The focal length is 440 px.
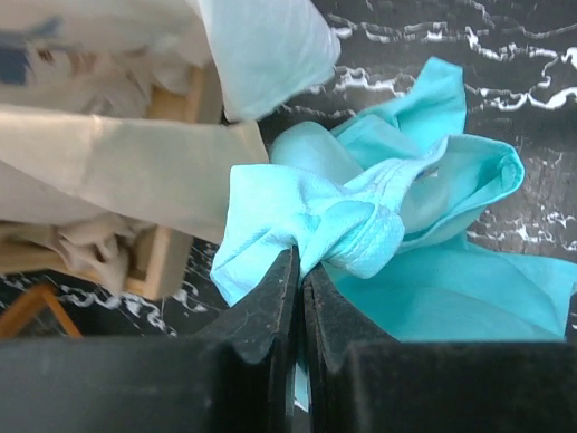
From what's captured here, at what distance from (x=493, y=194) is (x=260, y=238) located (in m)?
0.21

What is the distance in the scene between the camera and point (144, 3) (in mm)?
281

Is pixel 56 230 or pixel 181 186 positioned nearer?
pixel 181 186

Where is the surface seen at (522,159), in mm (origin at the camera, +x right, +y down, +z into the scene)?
(235, -57, 425)

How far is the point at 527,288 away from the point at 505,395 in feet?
1.36

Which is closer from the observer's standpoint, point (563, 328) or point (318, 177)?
point (318, 177)

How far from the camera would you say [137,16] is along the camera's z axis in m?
0.30

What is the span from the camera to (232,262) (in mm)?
156

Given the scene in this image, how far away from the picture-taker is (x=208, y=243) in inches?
19.89

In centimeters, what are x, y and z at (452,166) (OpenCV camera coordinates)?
(11.1, -3.3, 29.0)

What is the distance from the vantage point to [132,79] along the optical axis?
501 mm

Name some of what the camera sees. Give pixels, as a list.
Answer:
- t-shirt [403,215]

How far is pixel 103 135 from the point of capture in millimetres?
168

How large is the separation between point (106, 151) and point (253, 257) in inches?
2.87

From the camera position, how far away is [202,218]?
0.843ft

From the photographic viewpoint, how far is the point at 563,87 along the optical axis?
41.8cm

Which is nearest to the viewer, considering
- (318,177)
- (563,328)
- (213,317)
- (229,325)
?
(229,325)

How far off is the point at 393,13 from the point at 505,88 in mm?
143
